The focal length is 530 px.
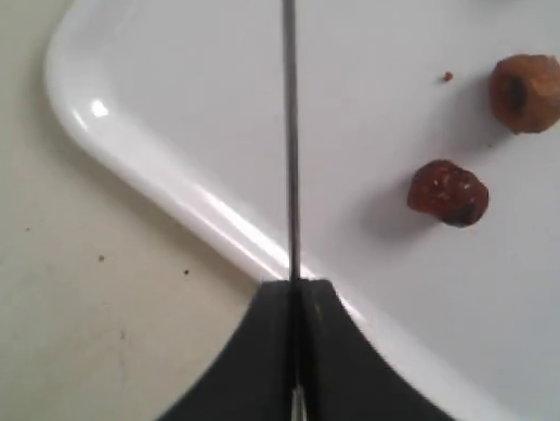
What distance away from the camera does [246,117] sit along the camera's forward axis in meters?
0.19

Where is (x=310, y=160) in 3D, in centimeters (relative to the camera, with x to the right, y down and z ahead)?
(1.1, -1.9, 19.8)

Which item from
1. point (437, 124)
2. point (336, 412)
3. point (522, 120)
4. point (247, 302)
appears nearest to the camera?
point (336, 412)

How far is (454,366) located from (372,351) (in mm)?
148

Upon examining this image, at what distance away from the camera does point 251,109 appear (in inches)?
7.60

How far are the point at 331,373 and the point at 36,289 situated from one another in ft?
0.58

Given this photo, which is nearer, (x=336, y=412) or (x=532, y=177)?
(x=336, y=412)

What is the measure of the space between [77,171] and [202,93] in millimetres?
58

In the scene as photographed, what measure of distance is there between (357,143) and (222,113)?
51 mm

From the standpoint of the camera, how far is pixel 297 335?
10.7cm

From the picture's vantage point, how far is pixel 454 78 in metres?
0.19

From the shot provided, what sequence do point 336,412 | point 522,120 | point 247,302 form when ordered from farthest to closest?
point 247,302
point 522,120
point 336,412

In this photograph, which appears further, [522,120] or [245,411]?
[522,120]

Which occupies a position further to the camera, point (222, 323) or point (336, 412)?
point (222, 323)

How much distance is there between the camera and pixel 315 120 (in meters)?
0.19

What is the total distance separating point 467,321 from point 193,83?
0.14 m

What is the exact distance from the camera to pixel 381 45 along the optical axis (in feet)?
0.60

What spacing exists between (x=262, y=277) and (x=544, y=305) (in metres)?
0.11

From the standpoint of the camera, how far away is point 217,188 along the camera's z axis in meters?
0.20

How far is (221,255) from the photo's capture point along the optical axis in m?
0.21

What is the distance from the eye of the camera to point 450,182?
177 millimetres

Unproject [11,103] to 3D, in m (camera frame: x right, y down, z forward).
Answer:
(-0.099, -0.040, 0.199)

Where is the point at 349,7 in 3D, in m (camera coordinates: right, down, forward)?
(0.024, -0.070, 0.180)
